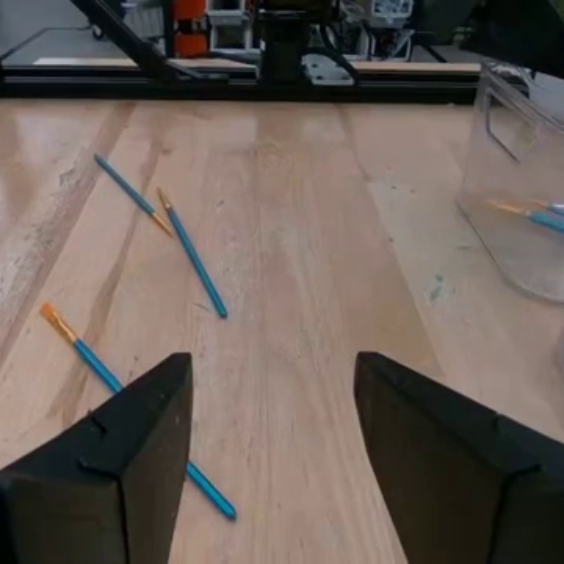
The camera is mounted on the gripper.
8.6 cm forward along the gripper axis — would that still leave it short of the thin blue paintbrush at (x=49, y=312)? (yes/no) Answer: Yes
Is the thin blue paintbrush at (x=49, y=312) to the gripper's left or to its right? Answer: The answer is left.
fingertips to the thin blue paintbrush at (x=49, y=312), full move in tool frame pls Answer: Move 11.6 cm to the left, 6.6 cm down and 18.2 cm forward.
